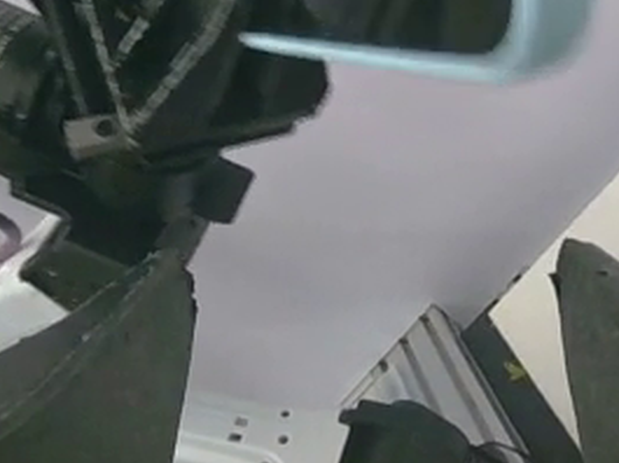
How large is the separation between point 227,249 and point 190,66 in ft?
2.003

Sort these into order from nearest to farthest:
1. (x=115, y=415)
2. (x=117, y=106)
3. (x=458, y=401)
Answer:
(x=115, y=415), (x=117, y=106), (x=458, y=401)

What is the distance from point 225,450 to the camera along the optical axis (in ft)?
1.792

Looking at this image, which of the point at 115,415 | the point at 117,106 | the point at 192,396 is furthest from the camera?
the point at 192,396

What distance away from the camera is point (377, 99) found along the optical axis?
80.3 cm

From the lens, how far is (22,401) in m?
0.091

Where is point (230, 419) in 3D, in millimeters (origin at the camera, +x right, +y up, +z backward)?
(-46, -110, -557)

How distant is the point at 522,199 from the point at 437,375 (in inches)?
7.37

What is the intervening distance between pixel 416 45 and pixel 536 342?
0.612 meters

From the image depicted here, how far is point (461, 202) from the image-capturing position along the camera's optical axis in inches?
33.39

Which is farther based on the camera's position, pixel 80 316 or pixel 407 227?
pixel 407 227

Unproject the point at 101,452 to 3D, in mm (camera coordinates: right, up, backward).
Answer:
(-23, -24, -105)

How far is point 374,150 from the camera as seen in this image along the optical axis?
82.0cm

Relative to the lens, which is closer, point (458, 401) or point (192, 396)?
point (192, 396)

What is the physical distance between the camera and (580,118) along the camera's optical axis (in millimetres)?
830

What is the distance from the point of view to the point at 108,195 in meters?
0.377

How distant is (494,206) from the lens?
85.4 centimetres

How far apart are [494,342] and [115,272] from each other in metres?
0.455

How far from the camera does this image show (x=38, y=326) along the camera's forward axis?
47.7 cm

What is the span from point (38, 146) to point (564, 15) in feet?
0.901

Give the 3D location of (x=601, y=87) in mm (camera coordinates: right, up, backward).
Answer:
(272, 134, -822)

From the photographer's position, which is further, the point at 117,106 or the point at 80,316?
the point at 117,106

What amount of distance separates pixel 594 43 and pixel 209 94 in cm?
64.6
